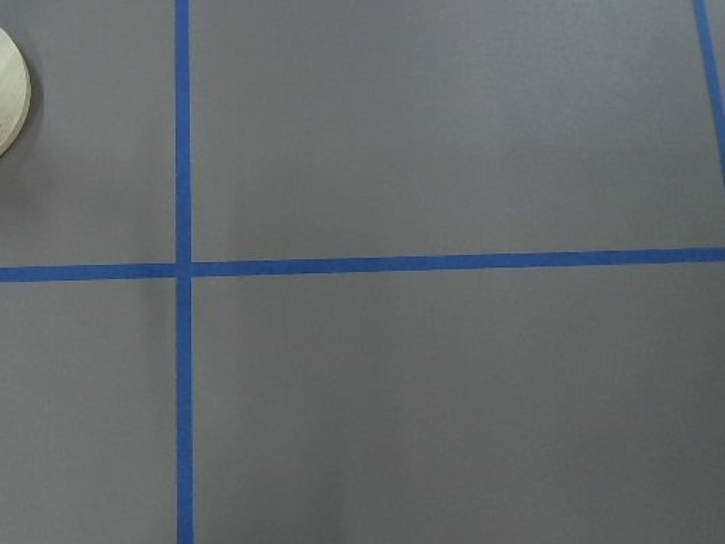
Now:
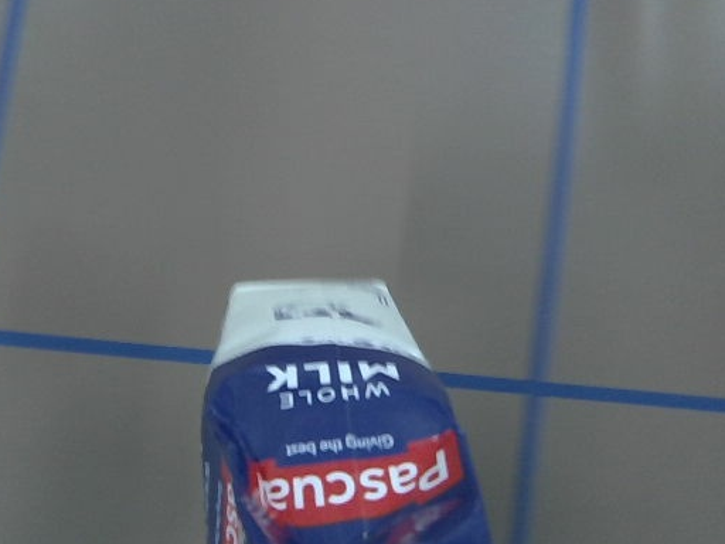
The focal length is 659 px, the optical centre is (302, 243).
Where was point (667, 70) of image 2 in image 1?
out of view
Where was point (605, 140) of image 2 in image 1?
out of view
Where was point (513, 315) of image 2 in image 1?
out of view
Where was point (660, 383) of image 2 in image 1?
out of view
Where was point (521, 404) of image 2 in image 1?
out of view
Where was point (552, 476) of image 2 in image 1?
out of view
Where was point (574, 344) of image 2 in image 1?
out of view
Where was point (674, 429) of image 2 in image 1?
out of view
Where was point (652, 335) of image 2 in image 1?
out of view
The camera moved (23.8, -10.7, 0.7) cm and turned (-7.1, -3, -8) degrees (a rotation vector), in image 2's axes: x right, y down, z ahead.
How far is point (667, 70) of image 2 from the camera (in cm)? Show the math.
In image 1: out of view, so can't triangulate
Estimated depth ≈ 46.6 cm
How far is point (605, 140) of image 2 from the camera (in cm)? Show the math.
In image 1: out of view, so can't triangulate
Estimated depth ≈ 46.1 cm
